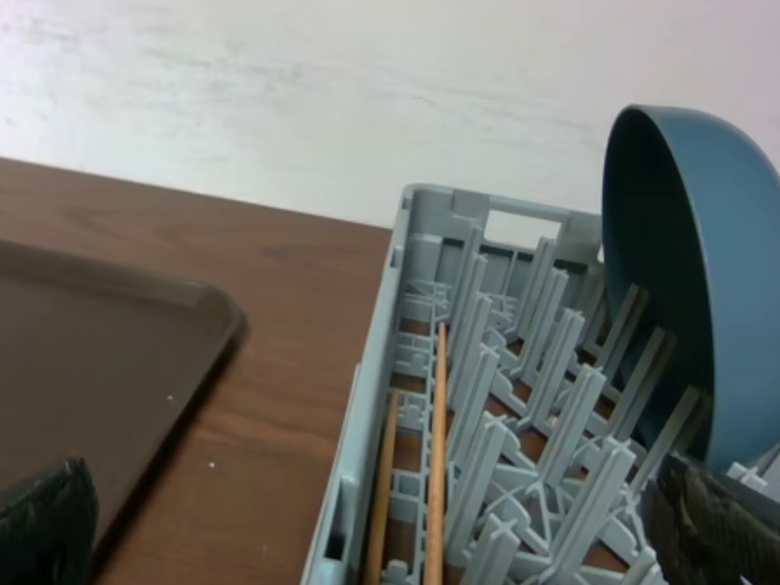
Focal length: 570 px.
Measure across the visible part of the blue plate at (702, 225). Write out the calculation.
Real size ≈ 15.2 cm
Edge pixels: (687, 110), (731, 461)
Apparent size = √((731 - 687)² + (461 - 110)²) = 354 px
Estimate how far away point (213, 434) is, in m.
0.328
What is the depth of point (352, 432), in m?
0.203
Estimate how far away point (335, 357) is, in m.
0.405
